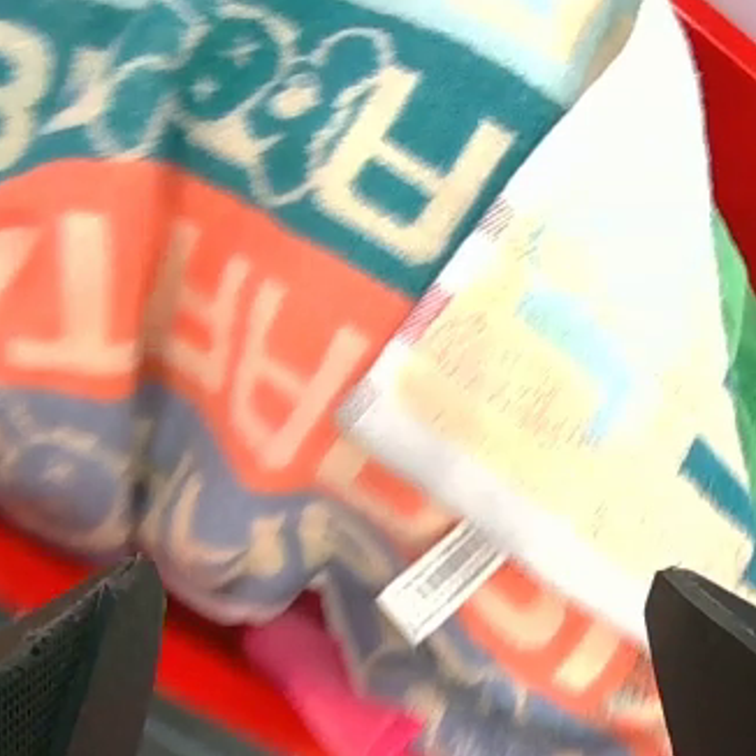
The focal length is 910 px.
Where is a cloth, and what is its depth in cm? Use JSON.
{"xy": [367, 733], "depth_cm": 23.3}
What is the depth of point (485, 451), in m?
0.21
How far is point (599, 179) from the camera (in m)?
0.21
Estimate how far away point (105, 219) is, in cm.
22.3
